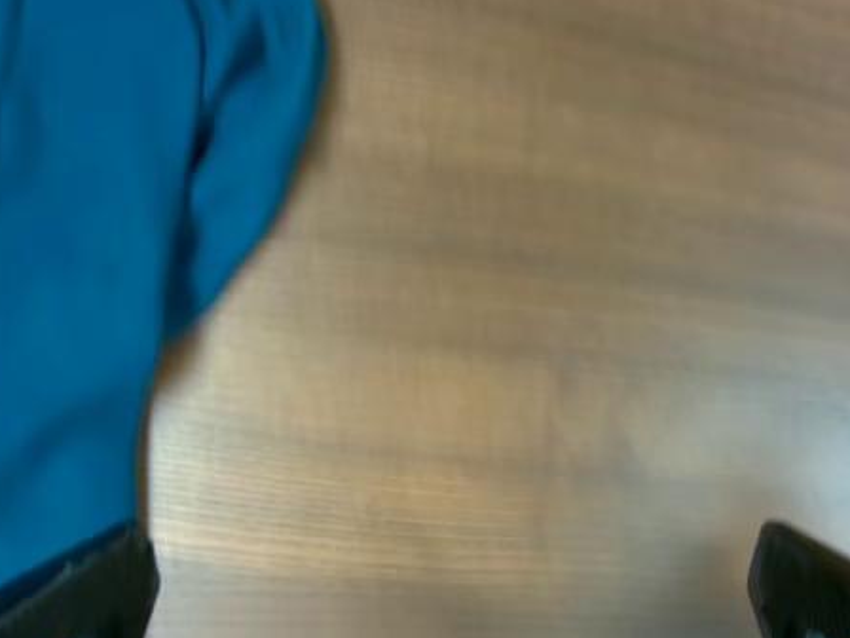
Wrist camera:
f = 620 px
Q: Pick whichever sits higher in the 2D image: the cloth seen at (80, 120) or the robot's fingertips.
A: The cloth seen at (80, 120).
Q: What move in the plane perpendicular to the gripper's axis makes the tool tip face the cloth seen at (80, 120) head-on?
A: Left: 5.8 in, up: 1.7 in.
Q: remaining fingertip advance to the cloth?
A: 7.1 in.
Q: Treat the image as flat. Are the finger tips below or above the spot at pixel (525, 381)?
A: Below.
